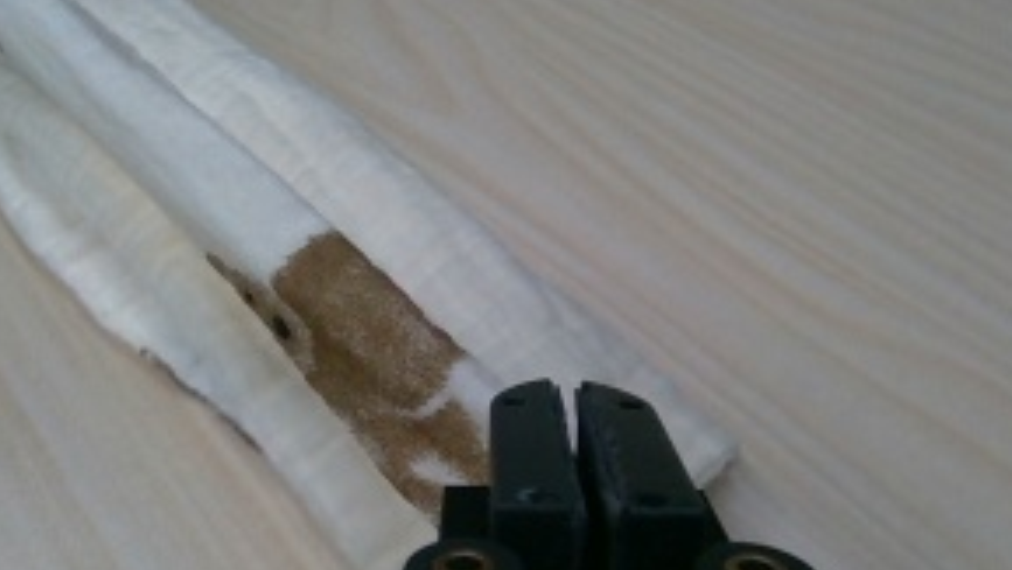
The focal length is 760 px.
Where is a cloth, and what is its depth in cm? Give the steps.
Position in the image: (250, 239)
Opposite edges: (154, 363), (363, 128)
Size in the image = √((363 - 154)² + (363 - 128)²) = 314 px
True size ≈ 7.2 cm
Distance = focal length · true size / size in the image = 760 · 7.2 / 314 = 17.4 cm
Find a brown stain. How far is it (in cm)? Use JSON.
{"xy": [369, 347], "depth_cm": 14.3}
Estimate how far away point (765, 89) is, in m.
0.218
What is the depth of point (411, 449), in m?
0.140
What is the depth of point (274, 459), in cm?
15.3
